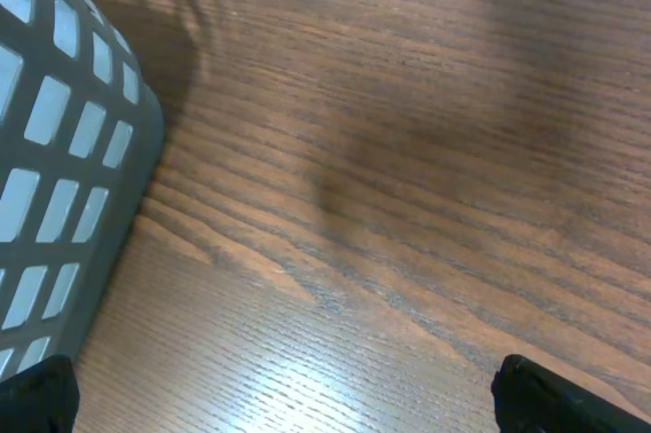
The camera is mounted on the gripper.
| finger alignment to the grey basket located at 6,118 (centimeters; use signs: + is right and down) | -8.2, -4.5 |
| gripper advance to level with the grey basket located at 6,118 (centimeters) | 5.9 |
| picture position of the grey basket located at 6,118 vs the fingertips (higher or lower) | higher |
